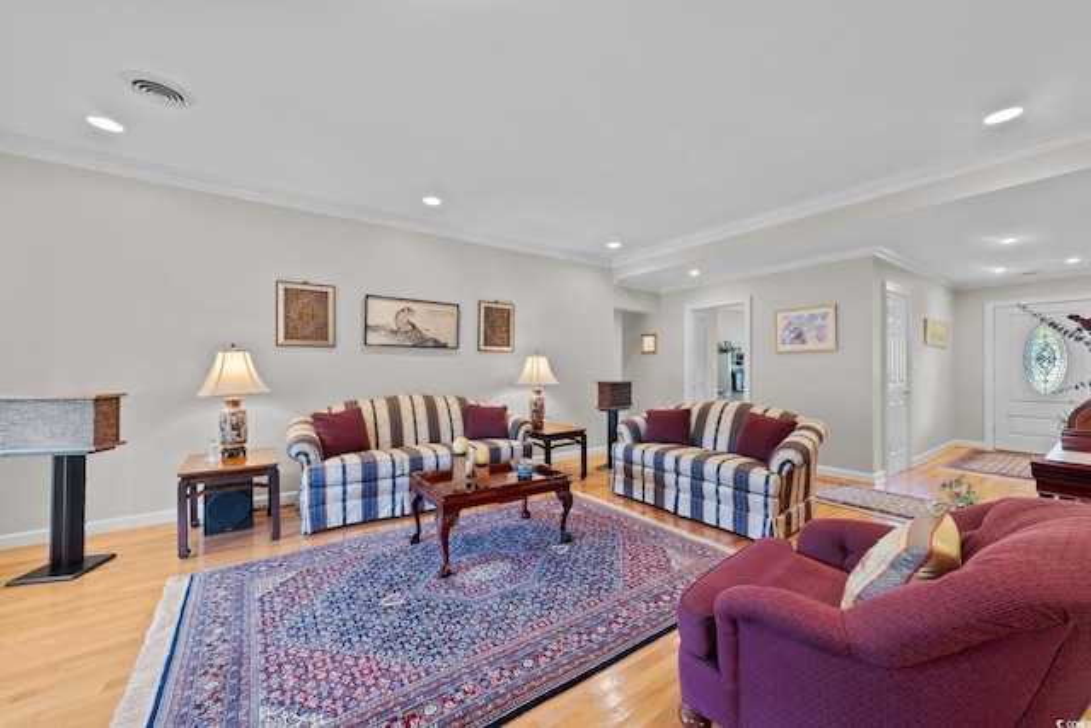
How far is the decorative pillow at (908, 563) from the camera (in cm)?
113.9
